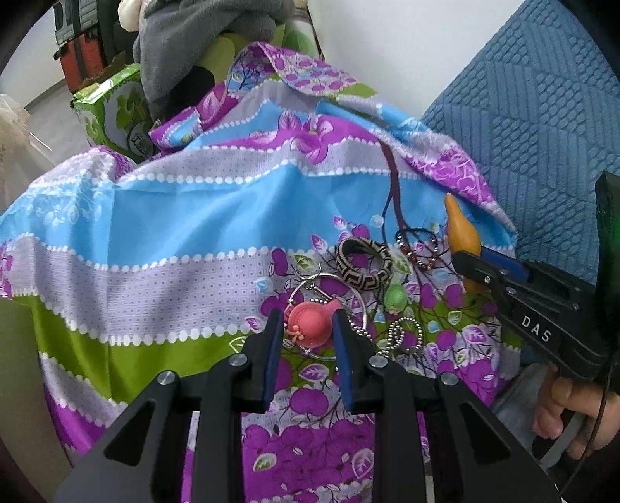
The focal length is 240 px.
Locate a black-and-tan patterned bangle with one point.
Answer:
[362,263]

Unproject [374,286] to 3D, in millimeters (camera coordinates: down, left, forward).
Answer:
(24, -52, 177)

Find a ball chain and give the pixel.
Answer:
(399, 336)

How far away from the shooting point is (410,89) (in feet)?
1.02

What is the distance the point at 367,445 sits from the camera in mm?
131

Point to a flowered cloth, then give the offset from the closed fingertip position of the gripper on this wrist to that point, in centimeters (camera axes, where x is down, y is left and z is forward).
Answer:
[174,217], offset (-6.4, 10.2, 3.2)

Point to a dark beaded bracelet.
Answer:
[419, 248]

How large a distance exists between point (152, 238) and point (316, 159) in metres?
0.16

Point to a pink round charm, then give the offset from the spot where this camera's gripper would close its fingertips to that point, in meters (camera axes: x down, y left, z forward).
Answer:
[310,324], offset (0.003, -0.002, -0.004)

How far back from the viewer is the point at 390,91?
1.160 feet

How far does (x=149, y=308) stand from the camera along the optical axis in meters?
0.13

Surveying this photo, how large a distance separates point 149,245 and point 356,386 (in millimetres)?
163

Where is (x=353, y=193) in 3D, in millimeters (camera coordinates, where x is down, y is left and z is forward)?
(-58, -44, 216)

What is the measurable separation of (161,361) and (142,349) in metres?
0.02

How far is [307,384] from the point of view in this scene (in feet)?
0.49

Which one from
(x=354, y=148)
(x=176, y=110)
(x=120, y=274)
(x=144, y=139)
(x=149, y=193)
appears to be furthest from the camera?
(x=144, y=139)

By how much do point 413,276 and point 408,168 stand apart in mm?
121

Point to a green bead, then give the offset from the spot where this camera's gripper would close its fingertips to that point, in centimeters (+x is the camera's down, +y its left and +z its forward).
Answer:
(395, 298), offset (0.1, -7.4, 5.6)

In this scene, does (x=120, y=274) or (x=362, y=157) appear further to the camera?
(x=362, y=157)

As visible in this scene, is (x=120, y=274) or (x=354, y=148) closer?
(x=120, y=274)

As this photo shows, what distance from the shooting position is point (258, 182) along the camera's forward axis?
186mm

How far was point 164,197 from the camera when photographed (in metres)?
0.17

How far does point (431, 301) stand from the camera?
20.4 centimetres
